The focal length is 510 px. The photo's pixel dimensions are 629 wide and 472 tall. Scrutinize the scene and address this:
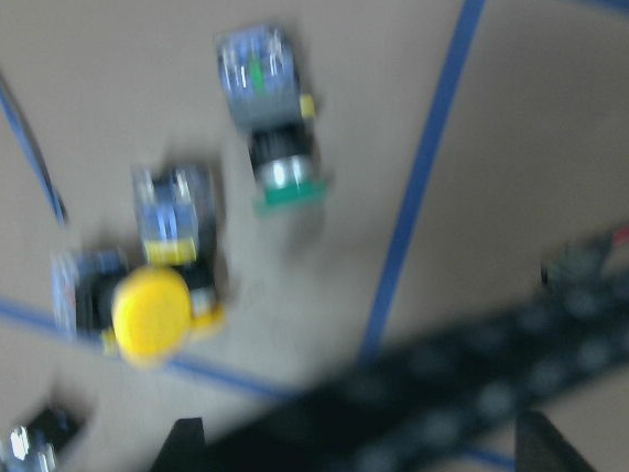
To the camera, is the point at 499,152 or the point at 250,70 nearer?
the point at 250,70

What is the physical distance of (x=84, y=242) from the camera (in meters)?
0.283

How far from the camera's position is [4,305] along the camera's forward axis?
0.290 m

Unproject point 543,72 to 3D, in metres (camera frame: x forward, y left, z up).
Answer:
(0.258, -0.115, 0.083)

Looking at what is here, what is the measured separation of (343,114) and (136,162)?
4.47 inches

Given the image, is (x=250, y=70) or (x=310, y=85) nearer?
(x=250, y=70)

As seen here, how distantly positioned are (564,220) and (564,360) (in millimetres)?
77

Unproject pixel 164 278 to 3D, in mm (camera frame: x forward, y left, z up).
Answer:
(233, 68, -20)

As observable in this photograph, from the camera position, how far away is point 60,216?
0.281 m

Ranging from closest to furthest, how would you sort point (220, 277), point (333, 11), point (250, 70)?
point (250, 70)
point (333, 11)
point (220, 277)

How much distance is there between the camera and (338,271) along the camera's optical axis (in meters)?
0.278

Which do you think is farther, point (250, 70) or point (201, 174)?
point (201, 174)

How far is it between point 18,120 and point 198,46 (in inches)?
4.17

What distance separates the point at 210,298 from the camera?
260 millimetres

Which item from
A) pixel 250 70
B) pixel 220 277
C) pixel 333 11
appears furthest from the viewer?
pixel 220 277

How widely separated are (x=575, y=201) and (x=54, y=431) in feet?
0.999

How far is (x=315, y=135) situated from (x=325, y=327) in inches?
4.11

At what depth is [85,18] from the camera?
26.6 centimetres

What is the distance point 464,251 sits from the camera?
27.2 centimetres

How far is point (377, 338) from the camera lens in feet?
0.924

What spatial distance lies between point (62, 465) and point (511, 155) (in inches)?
12.26

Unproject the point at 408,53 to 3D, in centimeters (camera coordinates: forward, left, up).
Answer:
(26.0, -4.7, 9.3)

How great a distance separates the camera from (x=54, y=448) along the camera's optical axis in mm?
269
